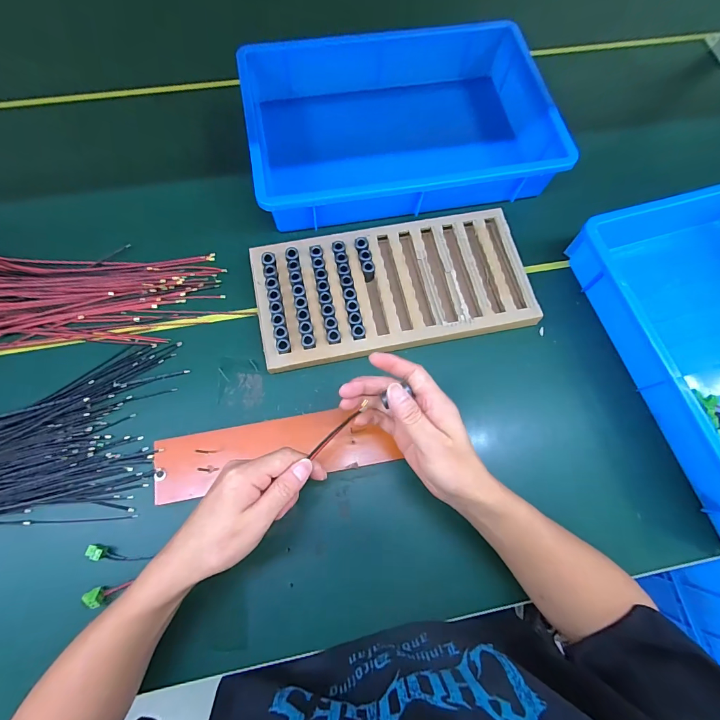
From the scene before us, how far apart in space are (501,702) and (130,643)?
294mm

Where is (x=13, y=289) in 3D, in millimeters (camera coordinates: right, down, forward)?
(-465, -95, 499)

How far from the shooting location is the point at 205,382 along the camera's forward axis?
1.551ft

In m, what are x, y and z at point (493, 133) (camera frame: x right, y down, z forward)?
(0.222, -0.377, 0.618)

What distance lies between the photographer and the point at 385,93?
64.4 cm

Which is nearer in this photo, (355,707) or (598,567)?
(355,707)

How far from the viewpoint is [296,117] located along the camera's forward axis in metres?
0.60

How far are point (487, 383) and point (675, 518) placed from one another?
26.0 centimetres

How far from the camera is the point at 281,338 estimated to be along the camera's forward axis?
1.506 feet

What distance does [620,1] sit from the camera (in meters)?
0.70

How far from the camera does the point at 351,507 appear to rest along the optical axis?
432 mm

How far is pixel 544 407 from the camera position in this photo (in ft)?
1.56

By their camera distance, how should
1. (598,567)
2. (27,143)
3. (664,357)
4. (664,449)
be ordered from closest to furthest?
(598,567) < (664,357) < (664,449) < (27,143)

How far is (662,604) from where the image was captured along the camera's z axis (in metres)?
0.89

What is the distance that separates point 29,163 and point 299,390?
0.54 metres

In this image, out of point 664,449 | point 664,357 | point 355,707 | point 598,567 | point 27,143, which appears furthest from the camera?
point 27,143

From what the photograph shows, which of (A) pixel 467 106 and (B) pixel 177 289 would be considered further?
(A) pixel 467 106

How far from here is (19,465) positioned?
16.71 inches

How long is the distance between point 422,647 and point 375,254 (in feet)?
1.45

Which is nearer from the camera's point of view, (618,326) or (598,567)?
(598,567)

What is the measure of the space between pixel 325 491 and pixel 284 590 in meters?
0.11

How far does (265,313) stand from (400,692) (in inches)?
15.69

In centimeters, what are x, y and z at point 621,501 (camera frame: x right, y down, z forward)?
(30.9, 16.7, 44.0)
